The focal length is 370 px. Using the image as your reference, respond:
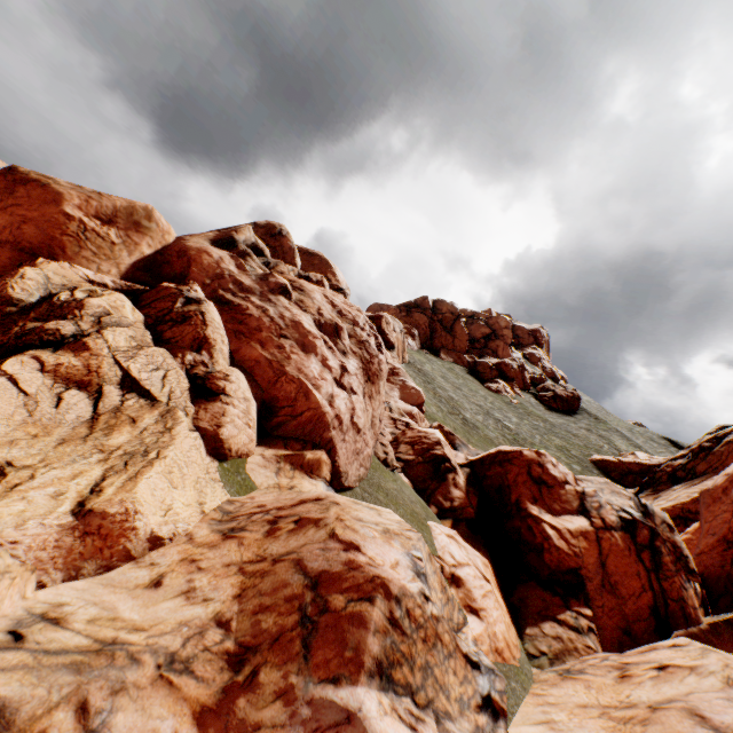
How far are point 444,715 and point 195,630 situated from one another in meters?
2.63

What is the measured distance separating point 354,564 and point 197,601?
72.1 inches

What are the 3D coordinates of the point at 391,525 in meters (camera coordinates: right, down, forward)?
(0.37, 2.39, 5.53)

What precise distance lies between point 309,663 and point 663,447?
87.5m

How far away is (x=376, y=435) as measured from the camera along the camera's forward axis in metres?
12.7

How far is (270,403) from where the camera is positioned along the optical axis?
988 cm

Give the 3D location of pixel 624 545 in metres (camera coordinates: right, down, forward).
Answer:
(9.43, 6.55, 13.38)

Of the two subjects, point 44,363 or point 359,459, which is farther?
point 359,459

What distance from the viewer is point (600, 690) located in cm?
810

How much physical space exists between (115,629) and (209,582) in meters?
1.00

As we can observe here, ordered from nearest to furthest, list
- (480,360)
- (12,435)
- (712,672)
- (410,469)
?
(12,435) < (712,672) < (410,469) < (480,360)

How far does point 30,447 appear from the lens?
16.3ft

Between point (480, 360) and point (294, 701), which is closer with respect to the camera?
point (294, 701)

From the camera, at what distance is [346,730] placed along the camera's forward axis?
3.06 meters

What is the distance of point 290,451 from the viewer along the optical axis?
9.02 m

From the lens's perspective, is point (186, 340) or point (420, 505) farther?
point (420, 505)

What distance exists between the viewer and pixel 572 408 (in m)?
61.1

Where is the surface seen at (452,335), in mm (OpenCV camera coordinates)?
(15911, -5795, 67438)

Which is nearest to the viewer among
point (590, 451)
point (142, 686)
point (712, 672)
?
point (142, 686)

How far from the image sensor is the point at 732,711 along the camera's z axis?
6355 millimetres

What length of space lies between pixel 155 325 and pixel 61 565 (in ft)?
19.1

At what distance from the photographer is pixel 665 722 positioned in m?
6.66

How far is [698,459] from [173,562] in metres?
40.5
